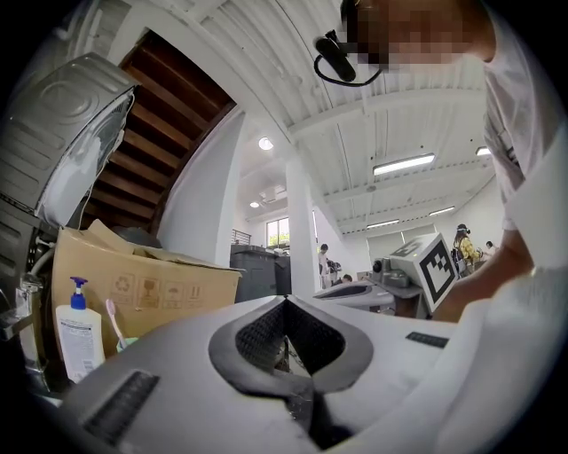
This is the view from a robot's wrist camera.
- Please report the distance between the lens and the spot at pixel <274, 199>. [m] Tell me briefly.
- Roughly 3.21 metres from the viewpoint.
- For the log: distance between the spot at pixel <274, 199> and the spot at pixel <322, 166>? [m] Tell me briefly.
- It's about 1.35 metres.
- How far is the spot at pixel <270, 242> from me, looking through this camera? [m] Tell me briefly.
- Roughly 3.65 metres from the viewpoint.
